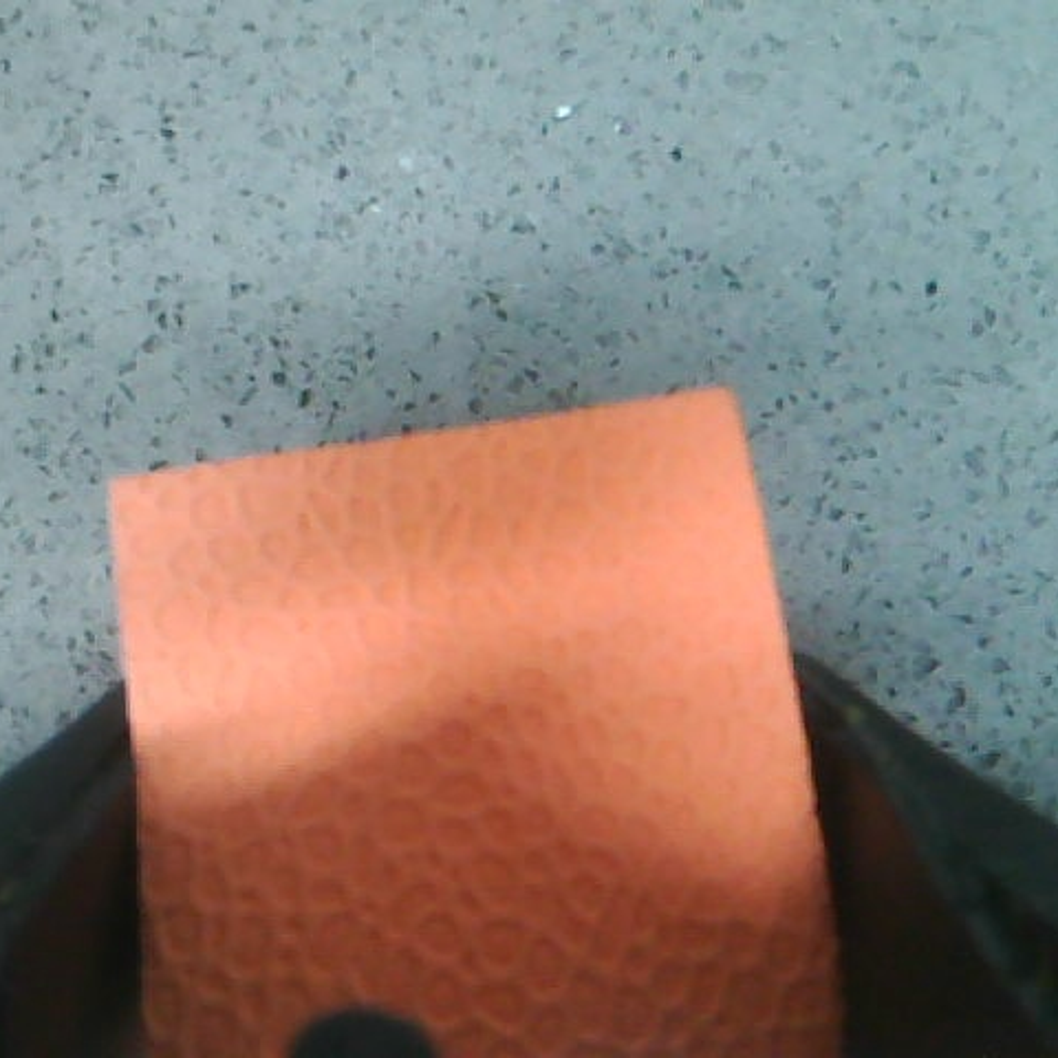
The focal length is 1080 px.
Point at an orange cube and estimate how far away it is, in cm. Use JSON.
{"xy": [452, 706], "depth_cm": 9.5}
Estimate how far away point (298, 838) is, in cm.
9.2
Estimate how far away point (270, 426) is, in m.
0.164
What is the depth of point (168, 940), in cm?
9.1
